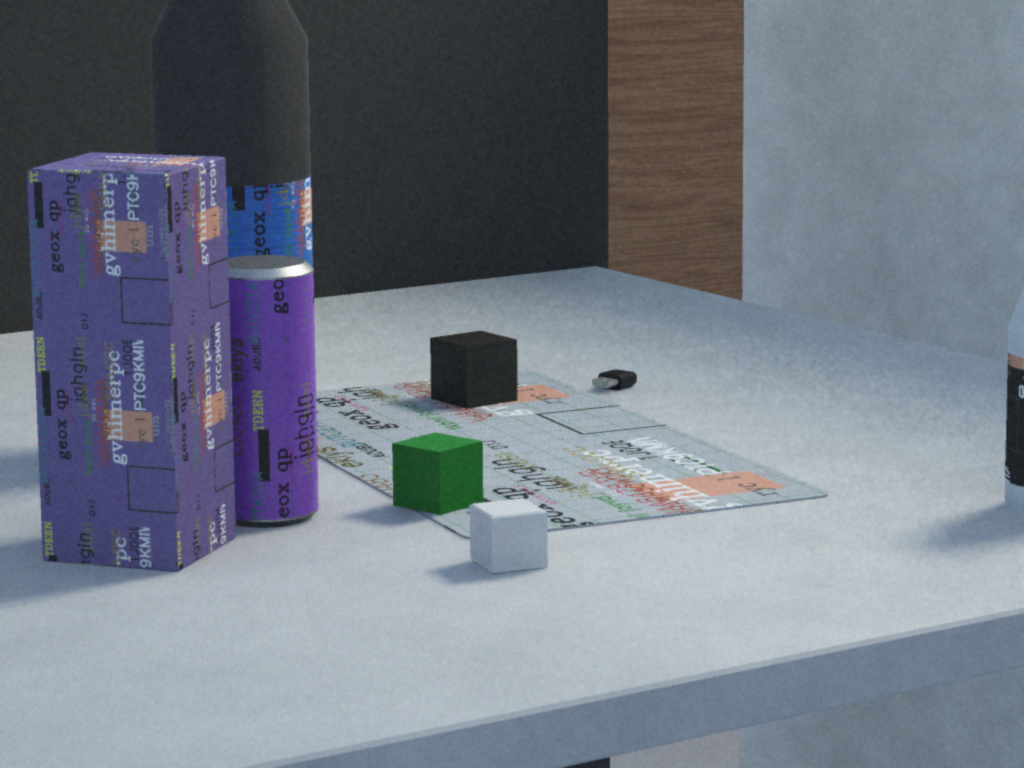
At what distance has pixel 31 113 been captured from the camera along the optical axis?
207.1 centimetres

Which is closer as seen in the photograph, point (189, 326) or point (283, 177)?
point (189, 326)

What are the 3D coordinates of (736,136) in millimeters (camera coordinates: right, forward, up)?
(309, 4163, 341)

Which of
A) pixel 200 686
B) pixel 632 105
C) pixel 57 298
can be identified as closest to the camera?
pixel 200 686

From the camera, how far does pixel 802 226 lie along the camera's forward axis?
237.6 cm

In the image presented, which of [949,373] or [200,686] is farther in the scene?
[949,373]

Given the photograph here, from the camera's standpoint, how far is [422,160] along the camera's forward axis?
2246 mm

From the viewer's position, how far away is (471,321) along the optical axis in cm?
211.8

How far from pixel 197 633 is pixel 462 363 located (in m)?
0.49

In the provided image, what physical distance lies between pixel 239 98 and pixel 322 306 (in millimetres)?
544

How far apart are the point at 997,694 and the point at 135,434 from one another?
977 millimetres

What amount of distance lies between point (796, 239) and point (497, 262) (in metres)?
0.25

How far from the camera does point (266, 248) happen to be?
1669 millimetres

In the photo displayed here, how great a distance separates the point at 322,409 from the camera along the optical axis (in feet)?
5.99

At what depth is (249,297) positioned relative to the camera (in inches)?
59.84

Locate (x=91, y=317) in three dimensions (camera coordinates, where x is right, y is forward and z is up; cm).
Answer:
(-20.2, 145.1, 3.2)

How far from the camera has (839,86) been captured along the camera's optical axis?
91.23 inches
